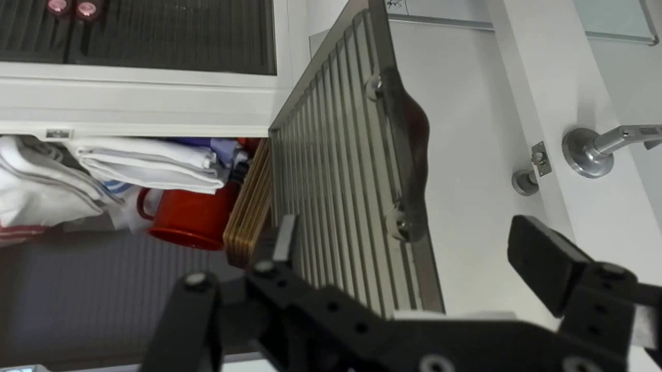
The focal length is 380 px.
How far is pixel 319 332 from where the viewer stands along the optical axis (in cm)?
8.8

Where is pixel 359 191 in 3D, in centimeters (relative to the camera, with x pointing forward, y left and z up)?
(22.3, -1.6, -0.3)

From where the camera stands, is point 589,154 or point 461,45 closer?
point 589,154

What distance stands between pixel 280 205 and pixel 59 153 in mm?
240

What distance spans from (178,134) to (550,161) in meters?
0.64

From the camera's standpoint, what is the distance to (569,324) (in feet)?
0.28

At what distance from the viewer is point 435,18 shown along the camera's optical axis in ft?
2.99

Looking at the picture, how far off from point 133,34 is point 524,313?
0.83 meters

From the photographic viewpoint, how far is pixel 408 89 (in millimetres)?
869

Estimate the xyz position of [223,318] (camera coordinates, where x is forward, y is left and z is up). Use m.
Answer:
(0.107, 0.031, -0.037)

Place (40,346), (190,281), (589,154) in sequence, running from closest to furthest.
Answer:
(190,281) < (40,346) < (589,154)

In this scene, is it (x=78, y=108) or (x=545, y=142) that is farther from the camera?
(x=545, y=142)

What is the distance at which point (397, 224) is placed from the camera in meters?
0.18

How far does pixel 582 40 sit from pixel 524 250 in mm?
847

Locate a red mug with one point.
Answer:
[193,214]

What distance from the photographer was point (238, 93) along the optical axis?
1.231 ft

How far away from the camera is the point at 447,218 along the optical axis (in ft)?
2.64

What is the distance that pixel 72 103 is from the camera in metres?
0.34
